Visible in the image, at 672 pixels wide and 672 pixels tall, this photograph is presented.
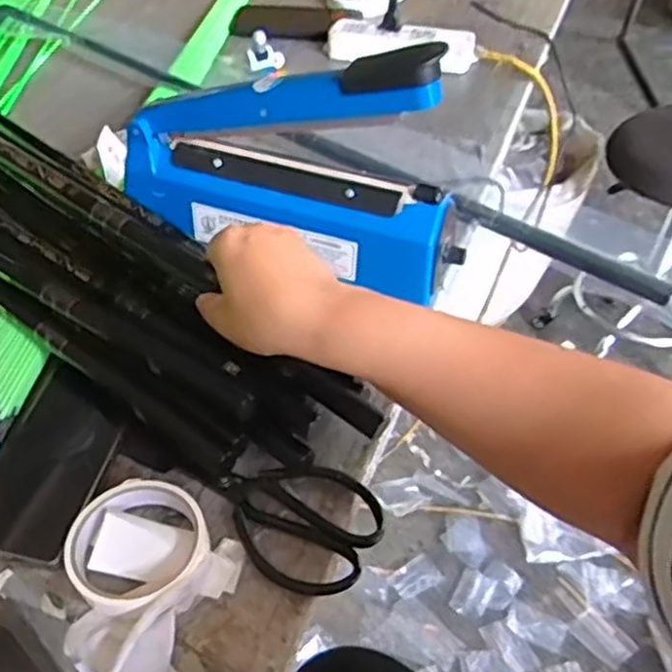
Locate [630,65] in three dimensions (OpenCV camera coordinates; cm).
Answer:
(72.4, -66.3, 199.7)

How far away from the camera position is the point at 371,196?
594mm

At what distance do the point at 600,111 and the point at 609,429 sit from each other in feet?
5.927

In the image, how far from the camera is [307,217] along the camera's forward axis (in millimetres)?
614

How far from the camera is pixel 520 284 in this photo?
5.108ft

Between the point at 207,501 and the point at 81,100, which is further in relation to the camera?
the point at 81,100

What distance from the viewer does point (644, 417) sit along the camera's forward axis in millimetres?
356

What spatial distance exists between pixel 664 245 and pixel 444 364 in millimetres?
1130

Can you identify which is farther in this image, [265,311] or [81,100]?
[81,100]

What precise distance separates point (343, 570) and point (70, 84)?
0.694 meters

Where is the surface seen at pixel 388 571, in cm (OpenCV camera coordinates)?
(8.7, 40.8, 123.7)

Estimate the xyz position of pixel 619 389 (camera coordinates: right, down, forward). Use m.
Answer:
(0.133, 0.027, 0.363)

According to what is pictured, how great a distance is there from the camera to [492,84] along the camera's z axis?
2.842ft

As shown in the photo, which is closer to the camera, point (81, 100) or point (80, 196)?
point (80, 196)

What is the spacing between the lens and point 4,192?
2.130ft

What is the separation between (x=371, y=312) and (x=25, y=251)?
12.85 inches

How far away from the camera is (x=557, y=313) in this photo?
1.537 m

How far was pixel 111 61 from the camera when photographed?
0.862 m

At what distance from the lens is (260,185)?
2.041ft

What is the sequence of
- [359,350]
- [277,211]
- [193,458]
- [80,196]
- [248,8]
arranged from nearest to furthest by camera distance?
[359,350], [193,458], [80,196], [277,211], [248,8]

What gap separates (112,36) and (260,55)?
0.175m

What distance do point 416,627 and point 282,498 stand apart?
2.629ft

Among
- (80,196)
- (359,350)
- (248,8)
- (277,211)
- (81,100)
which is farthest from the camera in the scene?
(248,8)
